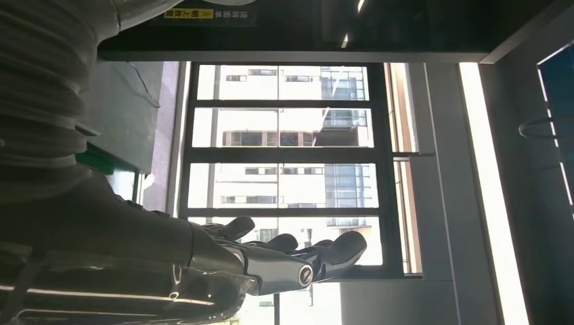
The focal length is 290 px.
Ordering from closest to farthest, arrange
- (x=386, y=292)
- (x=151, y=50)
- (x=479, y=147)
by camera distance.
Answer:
1. (x=151, y=50)
2. (x=479, y=147)
3. (x=386, y=292)

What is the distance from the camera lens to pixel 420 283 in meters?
2.461

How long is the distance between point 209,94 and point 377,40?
280.9cm

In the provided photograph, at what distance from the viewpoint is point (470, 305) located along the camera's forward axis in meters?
2.231

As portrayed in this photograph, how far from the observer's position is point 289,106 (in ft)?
9.947

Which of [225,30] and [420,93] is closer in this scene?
[225,30]

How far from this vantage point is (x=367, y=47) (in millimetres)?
522

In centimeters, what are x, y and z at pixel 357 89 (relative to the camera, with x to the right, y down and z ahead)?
(74.6, -81.3, 305.8)

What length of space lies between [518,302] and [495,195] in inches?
22.91

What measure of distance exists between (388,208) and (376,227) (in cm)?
21.2

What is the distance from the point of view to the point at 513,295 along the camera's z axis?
1.577m

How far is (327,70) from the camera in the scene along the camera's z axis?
3130mm

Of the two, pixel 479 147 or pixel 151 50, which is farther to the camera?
pixel 479 147

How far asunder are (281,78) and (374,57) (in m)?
2.706

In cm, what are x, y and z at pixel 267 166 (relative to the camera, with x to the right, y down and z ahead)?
(-18.1, -0.2, 289.0)

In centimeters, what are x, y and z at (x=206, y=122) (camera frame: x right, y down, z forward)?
(-82.5, -44.9, 300.8)

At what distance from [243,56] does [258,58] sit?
0.027 metres

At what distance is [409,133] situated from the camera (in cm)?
294.9

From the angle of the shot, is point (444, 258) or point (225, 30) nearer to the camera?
point (225, 30)

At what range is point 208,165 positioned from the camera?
2890mm

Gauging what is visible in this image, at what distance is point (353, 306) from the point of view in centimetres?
245.1

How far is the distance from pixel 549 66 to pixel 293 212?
6.748ft

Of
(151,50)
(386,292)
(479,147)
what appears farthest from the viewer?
(386,292)
